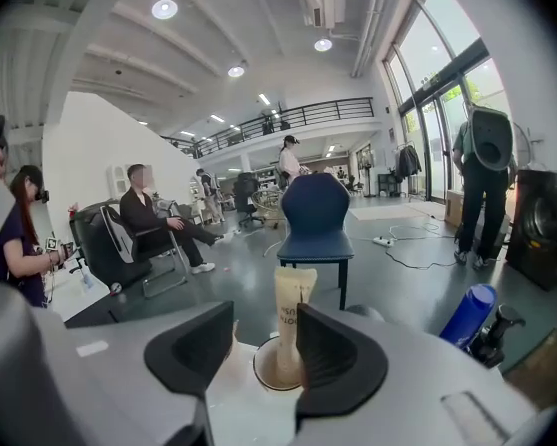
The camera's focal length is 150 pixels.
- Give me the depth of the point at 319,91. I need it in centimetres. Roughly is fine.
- Maybe 463 cm.
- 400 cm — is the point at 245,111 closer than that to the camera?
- no
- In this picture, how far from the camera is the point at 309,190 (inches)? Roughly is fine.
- Roughly 40 in from the viewpoint.
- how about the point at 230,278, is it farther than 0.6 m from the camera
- yes
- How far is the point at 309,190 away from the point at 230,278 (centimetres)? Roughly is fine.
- They're about 106 cm apart.
